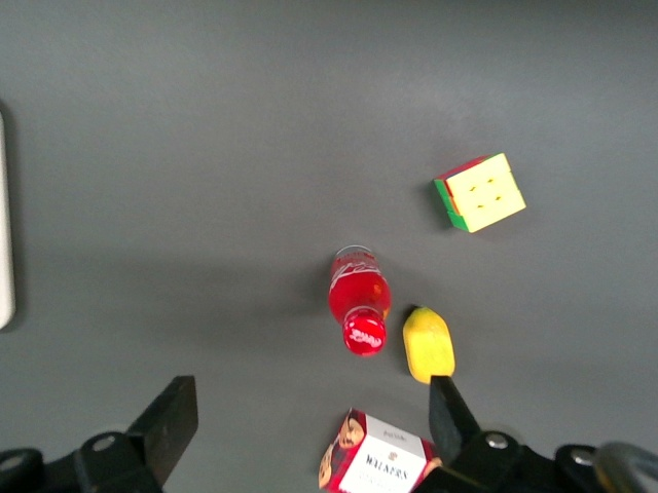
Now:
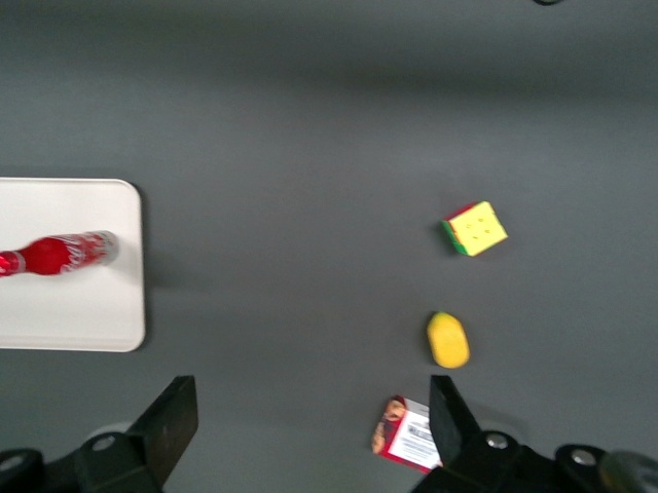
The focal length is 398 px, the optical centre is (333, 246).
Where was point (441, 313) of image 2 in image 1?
[423, 309]
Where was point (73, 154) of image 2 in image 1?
out of view
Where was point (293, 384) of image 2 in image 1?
[219, 389]
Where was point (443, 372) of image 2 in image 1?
[420, 384]
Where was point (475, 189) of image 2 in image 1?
[484, 137]
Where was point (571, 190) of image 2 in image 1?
[618, 149]
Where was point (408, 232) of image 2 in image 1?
[386, 193]
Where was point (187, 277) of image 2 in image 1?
[74, 238]
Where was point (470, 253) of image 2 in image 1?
[470, 228]
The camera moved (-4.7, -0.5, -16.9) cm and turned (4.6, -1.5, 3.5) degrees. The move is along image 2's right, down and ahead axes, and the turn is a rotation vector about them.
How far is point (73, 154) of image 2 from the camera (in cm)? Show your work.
In image 1: out of view, so can't triangulate
Depth by eye ≈ 58.6 cm
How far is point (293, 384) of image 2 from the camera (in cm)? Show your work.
In image 1: (219, 389)
Lens distortion: small
With the camera's turn undone = (219, 389) rotated by (-4.6, 1.5, -3.5) degrees = (237, 432)
Disparity in x = 237 − 293 = -56 px
Pixels from centre = 237 − 333 = -96 px
Depth = (focal length × move right − pixels from centre × move ahead) / disparity = (398 × (-4.7) − (-96) × (-16.9)) / (-56) = (-1870.6 − 1622.4) / (-56) = -3493 / (-56) = 62.4 cm
